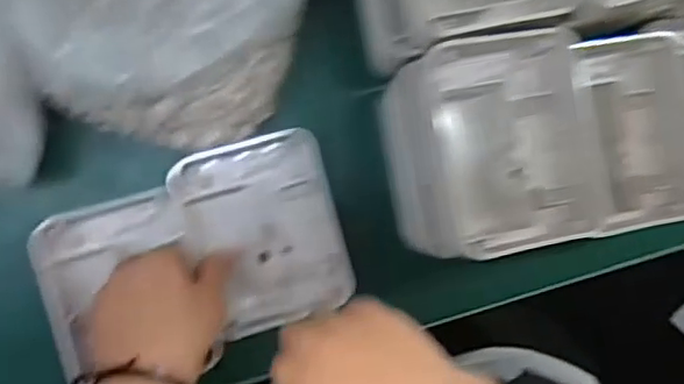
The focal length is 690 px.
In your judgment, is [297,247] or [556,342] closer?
[297,247]

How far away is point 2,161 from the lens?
445 mm

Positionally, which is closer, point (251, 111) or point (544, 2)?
point (544, 2)

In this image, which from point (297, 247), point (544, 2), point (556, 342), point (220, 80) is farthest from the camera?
point (556, 342)

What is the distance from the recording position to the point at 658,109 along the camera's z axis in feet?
1.58

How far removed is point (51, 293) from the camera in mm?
459

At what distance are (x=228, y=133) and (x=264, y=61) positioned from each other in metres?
0.06

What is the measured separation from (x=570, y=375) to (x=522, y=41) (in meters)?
0.27

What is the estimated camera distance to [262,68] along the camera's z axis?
0.47 m

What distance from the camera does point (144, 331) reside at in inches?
14.90

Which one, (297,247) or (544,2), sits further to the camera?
(297,247)

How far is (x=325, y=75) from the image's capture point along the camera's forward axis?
525 mm

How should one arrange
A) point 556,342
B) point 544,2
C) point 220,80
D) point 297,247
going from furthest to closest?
point 556,342 → point 297,247 → point 220,80 → point 544,2

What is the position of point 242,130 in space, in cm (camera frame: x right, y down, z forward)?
(-7.2, -4.4, 49.6)

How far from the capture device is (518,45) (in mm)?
429

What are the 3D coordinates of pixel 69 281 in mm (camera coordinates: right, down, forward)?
(-185, 60, 466)

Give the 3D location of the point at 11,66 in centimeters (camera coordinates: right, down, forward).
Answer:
(-20.6, -7.8, 43.0)

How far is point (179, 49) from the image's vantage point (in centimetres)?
44.1

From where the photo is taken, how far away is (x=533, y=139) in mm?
440

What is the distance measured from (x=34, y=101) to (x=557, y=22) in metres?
0.34

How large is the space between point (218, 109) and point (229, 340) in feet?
0.52

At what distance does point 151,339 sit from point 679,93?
382 millimetres

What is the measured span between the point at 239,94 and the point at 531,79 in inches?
7.68
